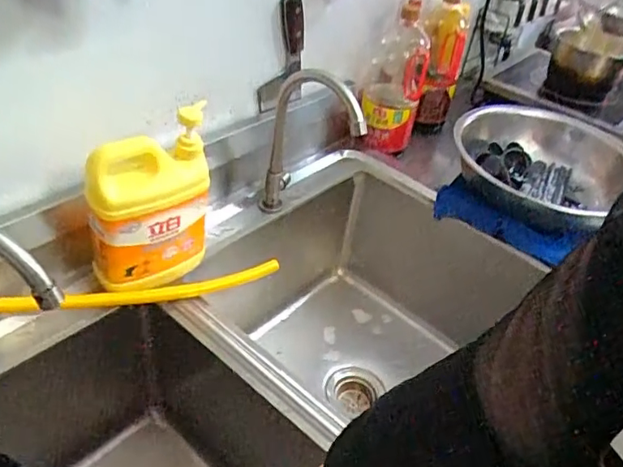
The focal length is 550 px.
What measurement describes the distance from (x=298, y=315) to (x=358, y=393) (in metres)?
0.19

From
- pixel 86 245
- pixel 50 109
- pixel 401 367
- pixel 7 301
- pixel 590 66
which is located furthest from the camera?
pixel 590 66

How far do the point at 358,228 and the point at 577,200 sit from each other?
17.00 inches

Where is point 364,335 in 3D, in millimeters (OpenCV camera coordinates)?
(108, 207, 1118)

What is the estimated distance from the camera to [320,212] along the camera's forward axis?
3.320ft

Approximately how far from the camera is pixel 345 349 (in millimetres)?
1081

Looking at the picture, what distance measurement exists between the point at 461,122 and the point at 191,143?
60.8 cm

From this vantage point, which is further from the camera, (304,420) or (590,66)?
(590,66)

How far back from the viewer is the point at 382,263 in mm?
1203

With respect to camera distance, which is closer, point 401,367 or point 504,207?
point 504,207

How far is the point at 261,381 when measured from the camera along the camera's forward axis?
0.66m

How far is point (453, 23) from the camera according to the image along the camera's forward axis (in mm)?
1152

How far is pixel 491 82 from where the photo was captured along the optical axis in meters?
1.43

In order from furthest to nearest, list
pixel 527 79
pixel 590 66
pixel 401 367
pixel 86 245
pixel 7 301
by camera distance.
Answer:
pixel 527 79 → pixel 590 66 → pixel 401 367 → pixel 86 245 → pixel 7 301

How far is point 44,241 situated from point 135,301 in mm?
142

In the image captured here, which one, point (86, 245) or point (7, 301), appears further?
point (86, 245)

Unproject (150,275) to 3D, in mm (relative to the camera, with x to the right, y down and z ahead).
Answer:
(-210, 55, 716)

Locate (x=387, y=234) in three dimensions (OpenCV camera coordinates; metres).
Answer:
(0.161, 0.003, 1.170)

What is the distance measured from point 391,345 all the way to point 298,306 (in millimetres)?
205

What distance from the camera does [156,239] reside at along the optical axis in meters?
0.68

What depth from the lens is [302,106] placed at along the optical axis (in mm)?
959

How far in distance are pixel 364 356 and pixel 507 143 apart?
51.5cm

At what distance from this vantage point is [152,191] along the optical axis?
2.087 ft
